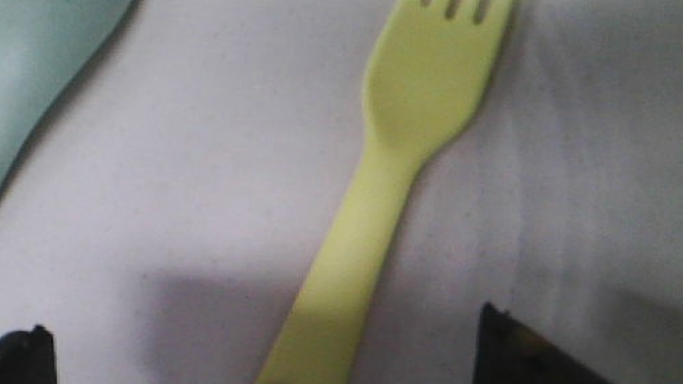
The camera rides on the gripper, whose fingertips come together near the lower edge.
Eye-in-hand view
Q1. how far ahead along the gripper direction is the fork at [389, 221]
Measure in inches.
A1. approx. 1.4 inches

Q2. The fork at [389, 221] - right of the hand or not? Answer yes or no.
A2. yes

